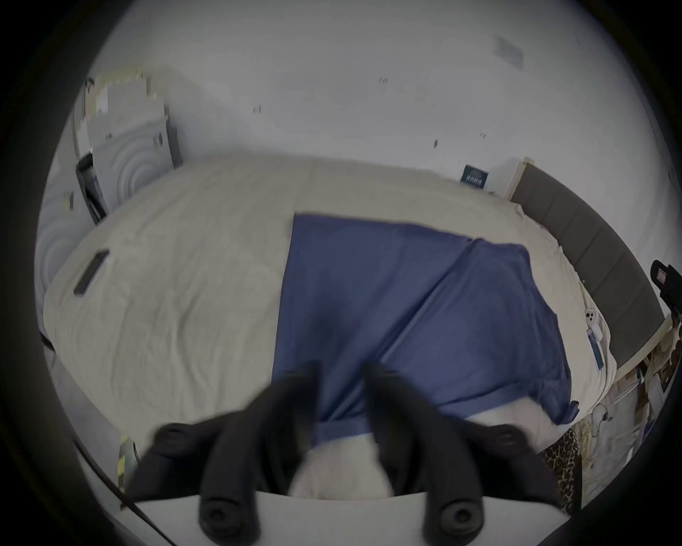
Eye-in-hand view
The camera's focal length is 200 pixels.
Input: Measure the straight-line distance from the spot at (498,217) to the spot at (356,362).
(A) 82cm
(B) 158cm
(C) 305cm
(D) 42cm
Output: (A)
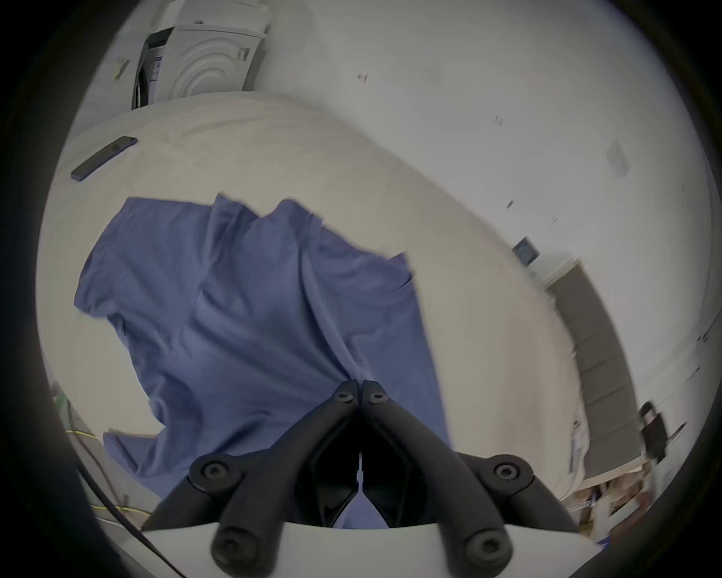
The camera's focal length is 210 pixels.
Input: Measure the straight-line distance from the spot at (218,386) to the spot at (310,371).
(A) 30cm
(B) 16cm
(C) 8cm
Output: (C)
